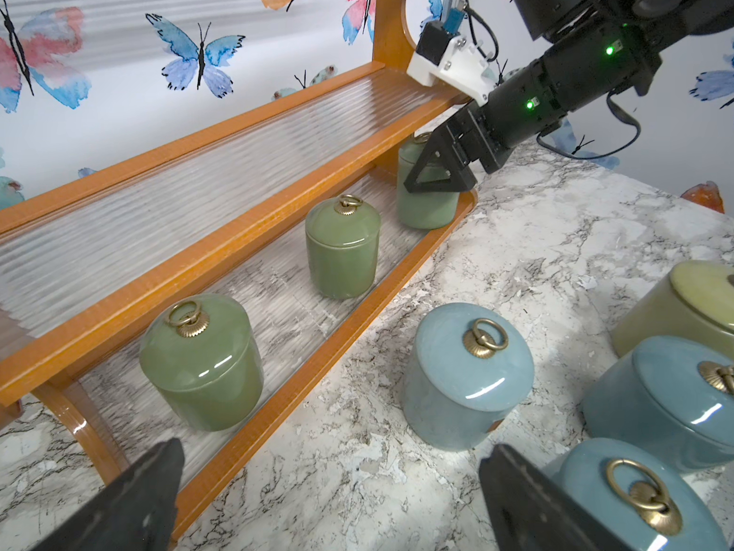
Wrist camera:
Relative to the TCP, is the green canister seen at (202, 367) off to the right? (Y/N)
N.
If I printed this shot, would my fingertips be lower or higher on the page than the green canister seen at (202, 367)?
The fingertips are lower in the shot.
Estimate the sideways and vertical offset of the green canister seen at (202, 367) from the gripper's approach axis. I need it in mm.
It's 80 mm left and 53 mm down.
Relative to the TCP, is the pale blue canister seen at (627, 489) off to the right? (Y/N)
Y.
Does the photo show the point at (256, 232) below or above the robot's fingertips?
In the photo, the point at (256, 232) is above the robot's fingertips.
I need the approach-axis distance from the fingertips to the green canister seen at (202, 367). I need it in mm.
About 94 mm.
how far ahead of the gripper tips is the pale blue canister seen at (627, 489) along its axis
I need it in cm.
3.8 cm from the fingertips.
